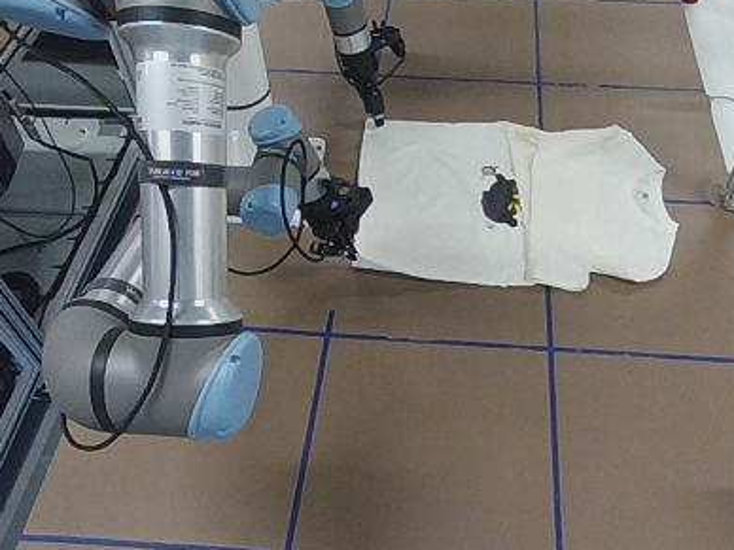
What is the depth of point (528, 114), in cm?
163.3
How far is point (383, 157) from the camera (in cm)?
153.5
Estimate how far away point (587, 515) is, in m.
1.060
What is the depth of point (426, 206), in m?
1.467
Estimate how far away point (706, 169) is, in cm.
151.8
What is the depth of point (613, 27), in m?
1.857
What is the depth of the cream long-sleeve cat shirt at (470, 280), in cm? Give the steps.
Endpoints: (356, 269), (585, 292)
True size: about 43.5 cm
Apparent size = sqrt((585 - 356)^2 + (292 - 269)^2) = 230 px
Focal length: about 700 px
Distance = focal length * true size / apparent size = 700 * 43.5 / 230 = 132.4 cm
